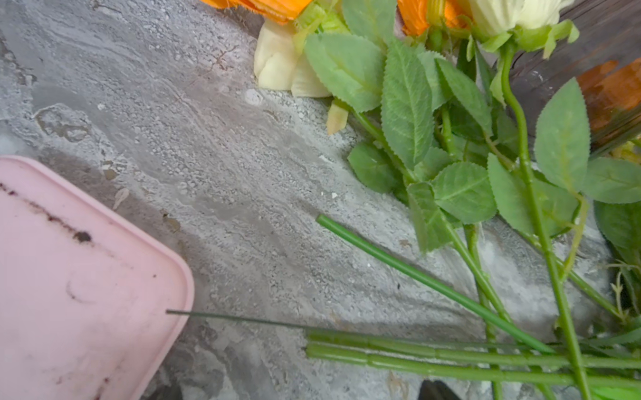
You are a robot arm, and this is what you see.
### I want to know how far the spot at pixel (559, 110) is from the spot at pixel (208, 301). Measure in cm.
~21.3 cm

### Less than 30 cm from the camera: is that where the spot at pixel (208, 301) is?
yes

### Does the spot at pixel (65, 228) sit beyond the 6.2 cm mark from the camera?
yes

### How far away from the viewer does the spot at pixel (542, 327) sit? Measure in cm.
It's 21.4 cm away.

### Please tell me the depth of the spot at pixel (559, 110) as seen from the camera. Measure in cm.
Approximately 19.2 cm.

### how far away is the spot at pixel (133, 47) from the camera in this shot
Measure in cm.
Its depth is about 16.2 cm.

